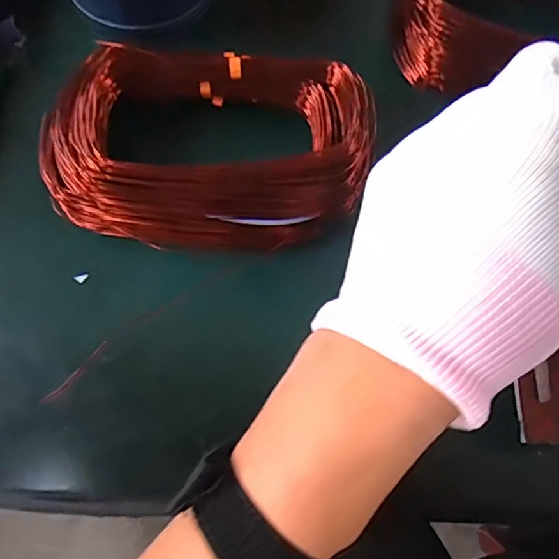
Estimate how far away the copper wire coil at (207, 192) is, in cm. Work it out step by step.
Edges: (40, 137), (372, 163)
Physical size ≈ 19.7 cm
Size in pixels = sqrt((372 - 40)^2 + (163 - 137)^2) = 333 px
Focal length ≈ 510 px
Depth = focal length * physical size / size in pixels = 510 * 19.7 / 333 = 30.2 cm
